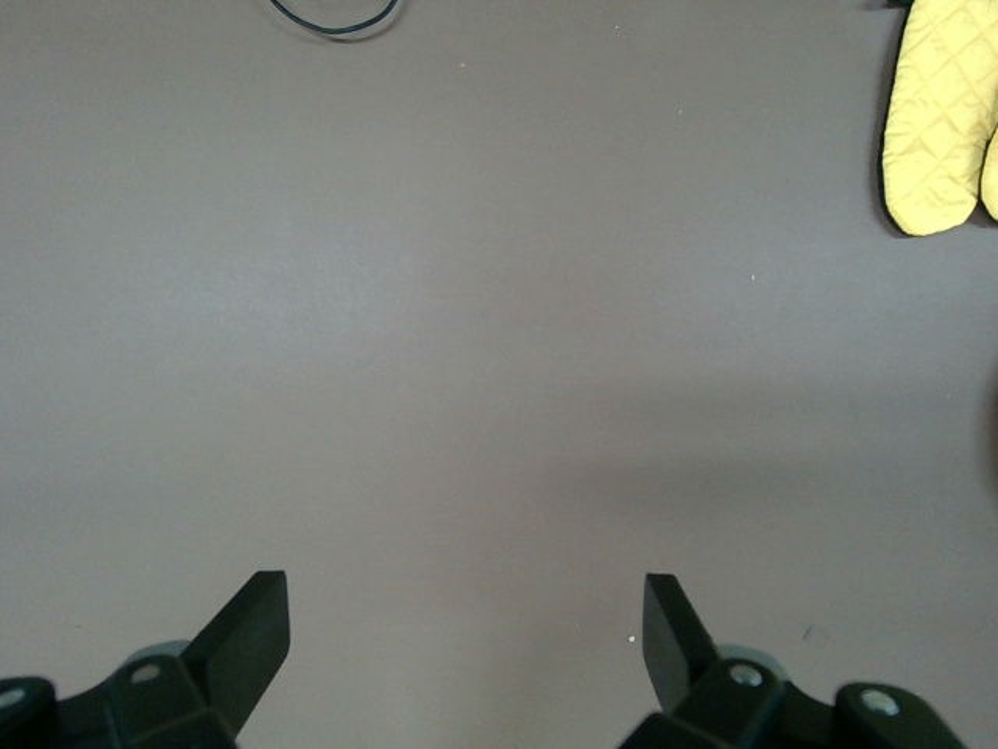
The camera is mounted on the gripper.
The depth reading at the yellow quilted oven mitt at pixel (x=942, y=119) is 59 centimeters.
